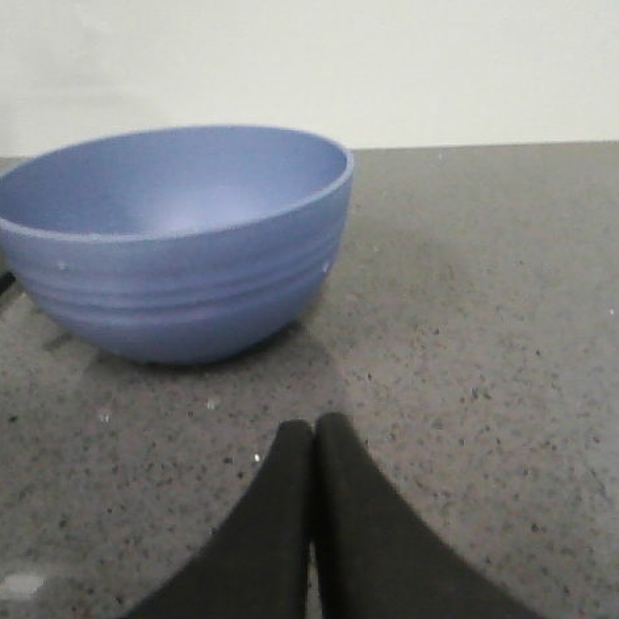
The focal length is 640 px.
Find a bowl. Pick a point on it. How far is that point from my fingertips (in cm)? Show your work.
Where the fingertips would meet: pixel (320, 464), depth ~ 11.7 cm
Bowl: pixel (172, 245), depth ~ 20.1 cm
Ahead = object depth - fingertip depth = 20.1 - 11.7 = 8.4 cm
Right of the fingertips ~ -4.6 cm
Down from the fingertips ~ -4.6 cm
Distance = sqrt(ahead**2 + right**2 + down**2) = sqrt(8.4**2 + (-4.6)**2 + (-4.6)**2) = 10.6 cm
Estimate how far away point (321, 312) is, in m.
0.304
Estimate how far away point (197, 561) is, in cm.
7.2
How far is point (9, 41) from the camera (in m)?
0.532
